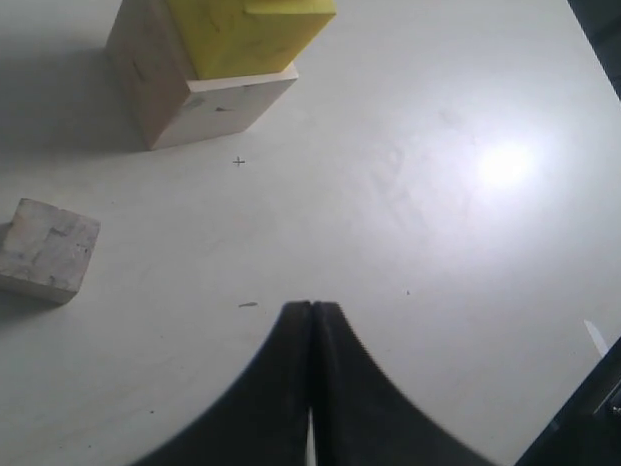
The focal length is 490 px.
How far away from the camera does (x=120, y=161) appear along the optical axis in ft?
1.033

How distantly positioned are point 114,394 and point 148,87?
0.590 feet

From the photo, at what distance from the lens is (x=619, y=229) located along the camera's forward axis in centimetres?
65.0

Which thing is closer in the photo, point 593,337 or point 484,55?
point 593,337

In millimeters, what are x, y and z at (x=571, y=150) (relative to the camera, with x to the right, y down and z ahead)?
(342, -109, 646)

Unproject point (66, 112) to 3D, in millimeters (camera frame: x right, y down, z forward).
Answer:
(-151, -75, 305)

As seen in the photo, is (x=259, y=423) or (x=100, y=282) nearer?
(x=259, y=423)

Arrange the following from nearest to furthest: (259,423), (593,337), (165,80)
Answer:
1. (259,423)
2. (165,80)
3. (593,337)

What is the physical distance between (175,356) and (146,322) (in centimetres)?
2.7

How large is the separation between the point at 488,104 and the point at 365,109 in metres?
0.199

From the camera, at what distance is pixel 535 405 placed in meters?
0.464

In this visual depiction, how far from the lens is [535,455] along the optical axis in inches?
17.67

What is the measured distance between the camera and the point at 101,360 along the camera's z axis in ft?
0.916

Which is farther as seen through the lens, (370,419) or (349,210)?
(349,210)

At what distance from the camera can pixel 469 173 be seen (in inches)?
20.21

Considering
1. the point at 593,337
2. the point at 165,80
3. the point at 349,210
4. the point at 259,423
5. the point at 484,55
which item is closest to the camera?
the point at 259,423

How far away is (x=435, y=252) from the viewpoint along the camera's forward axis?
451 mm

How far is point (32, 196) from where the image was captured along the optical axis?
0.282 meters

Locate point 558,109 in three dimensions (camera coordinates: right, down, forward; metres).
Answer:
(0.334, -0.167, 0.660)

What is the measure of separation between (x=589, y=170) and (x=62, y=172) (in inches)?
24.94

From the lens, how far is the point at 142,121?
32.1cm

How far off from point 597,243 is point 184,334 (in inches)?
20.75

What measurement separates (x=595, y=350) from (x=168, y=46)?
52.3cm
